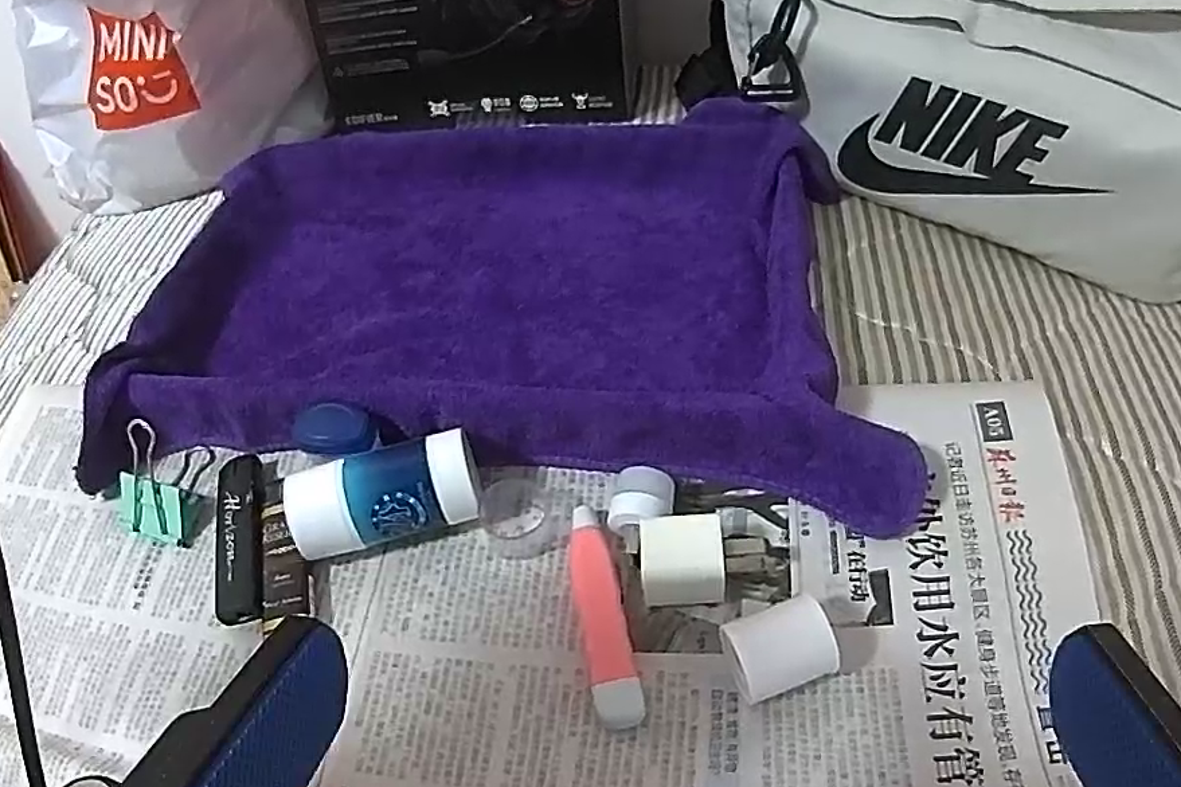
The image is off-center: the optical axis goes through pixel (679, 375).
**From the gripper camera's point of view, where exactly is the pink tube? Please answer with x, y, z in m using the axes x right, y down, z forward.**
(-0.032, 0.084, 0.271)

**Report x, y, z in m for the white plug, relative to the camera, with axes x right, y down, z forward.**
(-0.005, 0.057, 0.276)

